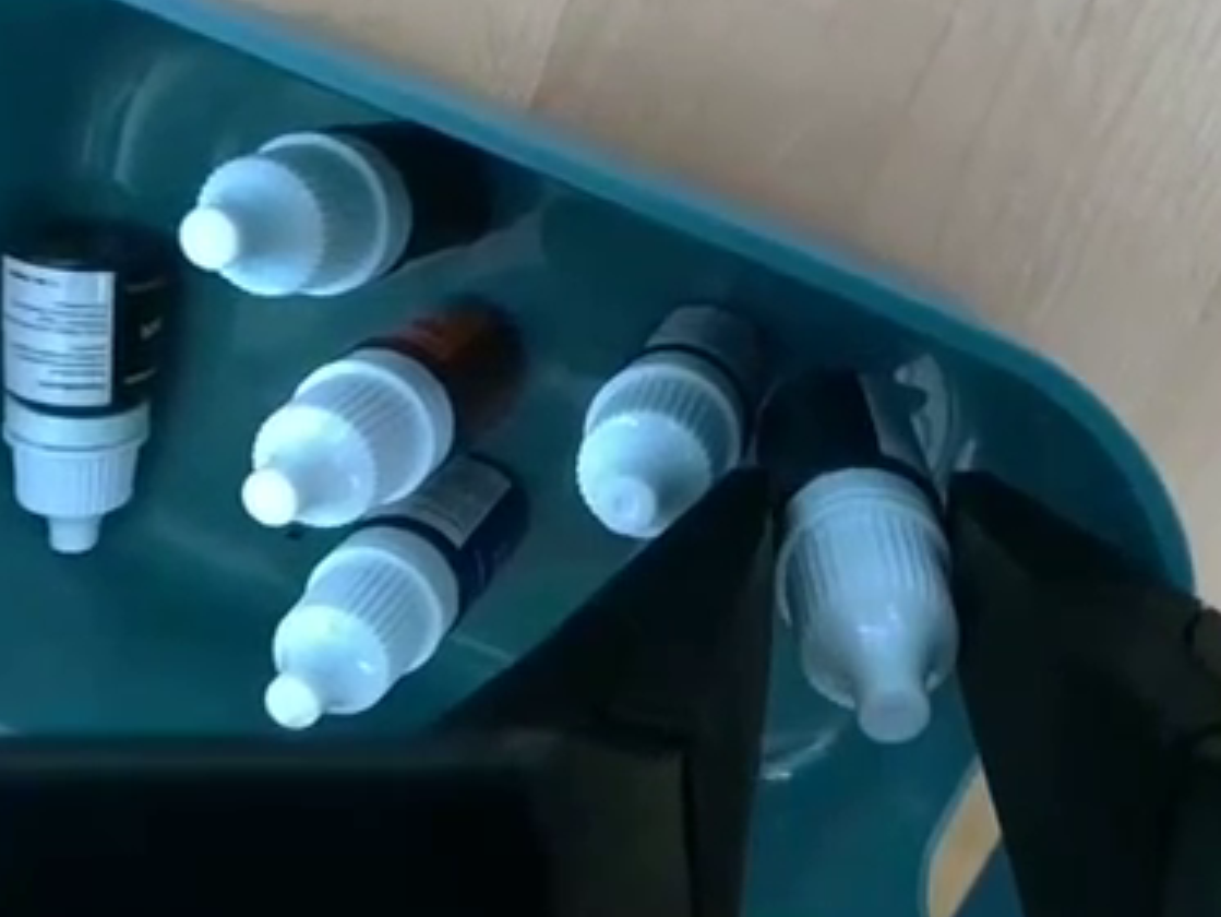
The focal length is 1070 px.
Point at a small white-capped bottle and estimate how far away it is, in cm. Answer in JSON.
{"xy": [404, 574], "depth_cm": 12.6}
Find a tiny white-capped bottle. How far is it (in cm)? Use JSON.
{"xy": [338, 201], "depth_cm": 11.0}
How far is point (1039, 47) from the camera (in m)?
0.134
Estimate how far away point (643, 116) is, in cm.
14.2
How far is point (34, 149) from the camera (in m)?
0.141
